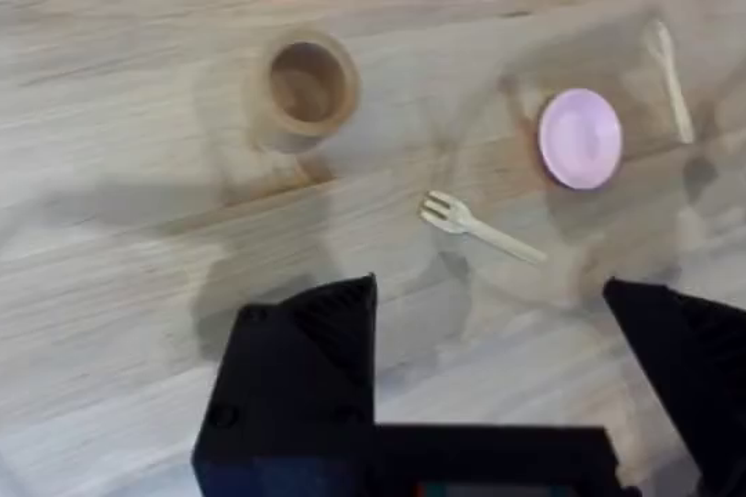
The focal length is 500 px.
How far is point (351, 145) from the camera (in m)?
0.344
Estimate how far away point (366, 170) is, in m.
0.349
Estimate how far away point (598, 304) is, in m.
0.421
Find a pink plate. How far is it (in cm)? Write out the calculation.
Pixel: (580, 129)
Edges: (580, 89), (580, 188)
Size in pixels = 188 − 89 = 99 px
Actual size ≈ 7.8 cm
Distance = focal length × actual size ÷ size in pixels = 500 × 7.8 ÷ 99 = 39.4 cm
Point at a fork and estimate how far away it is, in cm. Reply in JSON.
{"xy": [445, 213], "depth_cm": 36.8}
